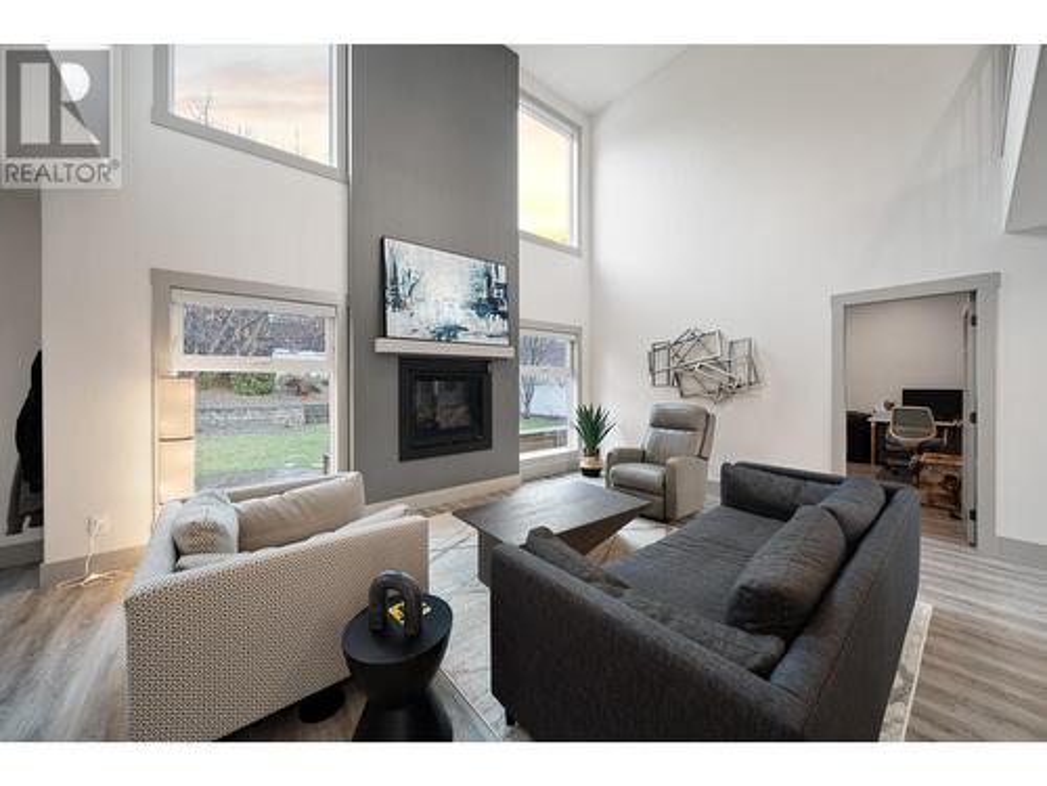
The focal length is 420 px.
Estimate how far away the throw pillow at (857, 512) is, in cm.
178.0
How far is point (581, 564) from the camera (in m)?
1.411
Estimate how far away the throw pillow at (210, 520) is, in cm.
159.6
